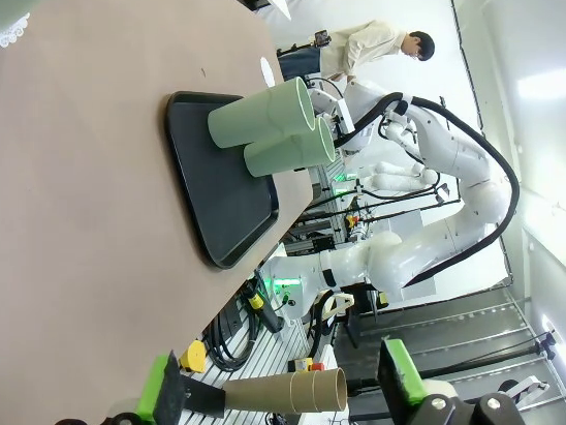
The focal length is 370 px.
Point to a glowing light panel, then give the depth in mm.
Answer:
[547, 83], 2610 mm

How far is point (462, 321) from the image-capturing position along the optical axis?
3769 millimetres

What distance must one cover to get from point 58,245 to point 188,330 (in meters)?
0.20

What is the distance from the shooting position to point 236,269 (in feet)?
1.91

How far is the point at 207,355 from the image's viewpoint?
69.0 cm

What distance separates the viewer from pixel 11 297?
21.2 cm

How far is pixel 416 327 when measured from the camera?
3.84 meters

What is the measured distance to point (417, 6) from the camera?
261.2 cm

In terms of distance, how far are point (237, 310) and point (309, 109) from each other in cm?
48.0

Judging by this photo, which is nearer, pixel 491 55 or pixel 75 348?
pixel 75 348

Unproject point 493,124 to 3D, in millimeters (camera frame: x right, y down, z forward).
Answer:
(2304, -979, 3608)

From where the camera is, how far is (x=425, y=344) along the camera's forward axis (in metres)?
3.60

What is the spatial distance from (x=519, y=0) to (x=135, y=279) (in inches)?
149.69

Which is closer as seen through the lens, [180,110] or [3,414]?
[3,414]

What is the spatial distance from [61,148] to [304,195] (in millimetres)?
842

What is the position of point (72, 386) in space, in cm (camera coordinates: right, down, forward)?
(-16.6, 13.5, 24.1)

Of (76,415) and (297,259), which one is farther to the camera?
(297,259)

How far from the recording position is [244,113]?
21.46 inches
